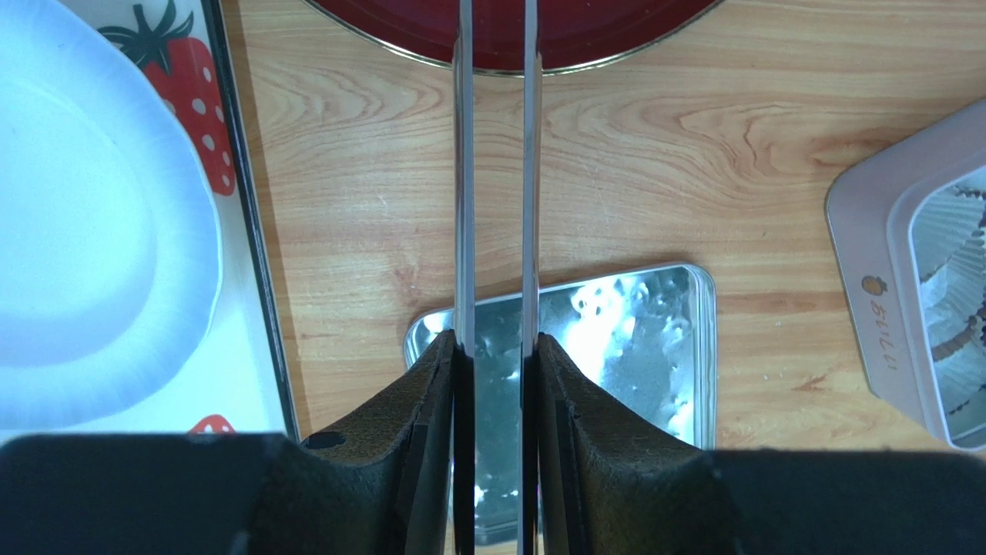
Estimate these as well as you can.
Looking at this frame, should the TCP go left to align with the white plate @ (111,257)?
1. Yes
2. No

1

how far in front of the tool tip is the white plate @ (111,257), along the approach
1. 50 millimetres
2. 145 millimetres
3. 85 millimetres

3

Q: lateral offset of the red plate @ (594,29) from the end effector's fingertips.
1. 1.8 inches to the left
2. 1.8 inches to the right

2

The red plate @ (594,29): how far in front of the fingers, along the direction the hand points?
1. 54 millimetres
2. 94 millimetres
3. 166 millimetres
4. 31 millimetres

3

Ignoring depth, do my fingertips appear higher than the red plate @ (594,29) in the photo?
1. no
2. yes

1

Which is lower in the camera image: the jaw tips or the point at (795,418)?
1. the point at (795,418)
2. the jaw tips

1

